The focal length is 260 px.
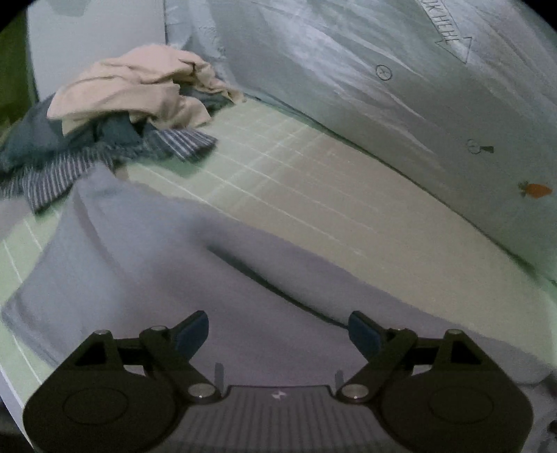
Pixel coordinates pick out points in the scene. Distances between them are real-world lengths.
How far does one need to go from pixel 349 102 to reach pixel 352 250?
11.39 inches

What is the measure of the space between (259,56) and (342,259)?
44.8cm

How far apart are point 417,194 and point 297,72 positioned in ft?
1.039

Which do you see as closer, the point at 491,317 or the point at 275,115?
the point at 491,317

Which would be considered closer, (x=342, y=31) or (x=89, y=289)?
(x=89, y=289)

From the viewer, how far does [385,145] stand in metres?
0.426

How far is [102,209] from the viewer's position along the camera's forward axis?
29.5 centimetres

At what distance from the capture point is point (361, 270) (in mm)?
283

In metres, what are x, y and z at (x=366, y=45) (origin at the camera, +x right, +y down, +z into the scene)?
(0.142, -0.326, 0.299)

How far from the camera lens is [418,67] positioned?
278 mm

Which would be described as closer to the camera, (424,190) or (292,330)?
(292,330)

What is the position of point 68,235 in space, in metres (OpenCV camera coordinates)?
(-0.288, -0.022, 0.273)

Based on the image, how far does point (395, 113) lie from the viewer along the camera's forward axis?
0.364 m

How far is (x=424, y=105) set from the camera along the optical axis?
0.322 meters

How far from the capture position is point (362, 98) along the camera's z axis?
0.382 metres

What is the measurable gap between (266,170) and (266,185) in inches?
1.46

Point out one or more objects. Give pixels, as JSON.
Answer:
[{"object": "long grey soft-knit garment", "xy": [146, 265]}]

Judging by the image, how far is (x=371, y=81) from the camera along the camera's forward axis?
1.131ft
